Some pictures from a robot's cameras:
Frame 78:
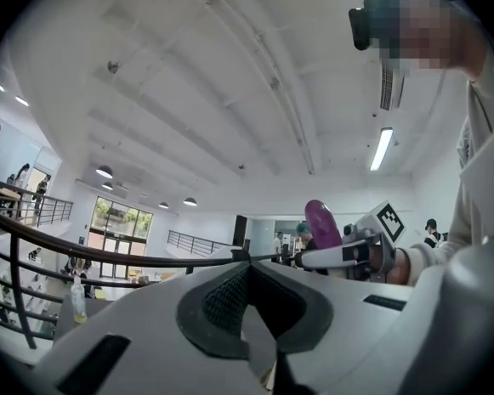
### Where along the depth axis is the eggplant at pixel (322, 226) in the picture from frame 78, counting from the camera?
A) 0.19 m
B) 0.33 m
A

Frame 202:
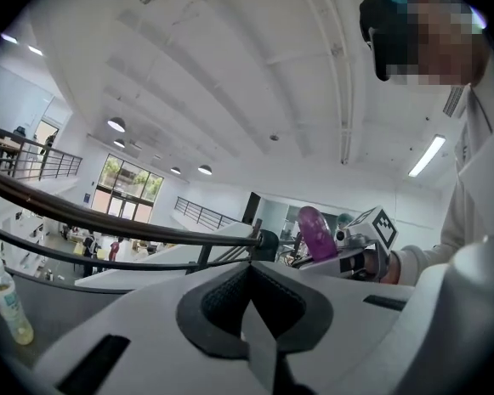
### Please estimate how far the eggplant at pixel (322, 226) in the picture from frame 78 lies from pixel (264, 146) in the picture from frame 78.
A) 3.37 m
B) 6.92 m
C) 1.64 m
A

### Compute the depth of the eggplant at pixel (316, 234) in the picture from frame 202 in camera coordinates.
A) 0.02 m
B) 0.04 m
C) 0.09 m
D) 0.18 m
D

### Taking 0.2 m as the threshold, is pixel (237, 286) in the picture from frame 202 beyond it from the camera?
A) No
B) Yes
A

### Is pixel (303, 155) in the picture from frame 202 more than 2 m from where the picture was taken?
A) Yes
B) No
A

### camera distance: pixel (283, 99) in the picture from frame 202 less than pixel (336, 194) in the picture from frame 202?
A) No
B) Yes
B

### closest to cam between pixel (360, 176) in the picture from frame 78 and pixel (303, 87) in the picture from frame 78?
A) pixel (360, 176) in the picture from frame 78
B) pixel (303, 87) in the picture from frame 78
B

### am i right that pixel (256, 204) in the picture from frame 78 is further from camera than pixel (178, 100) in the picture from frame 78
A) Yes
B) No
A

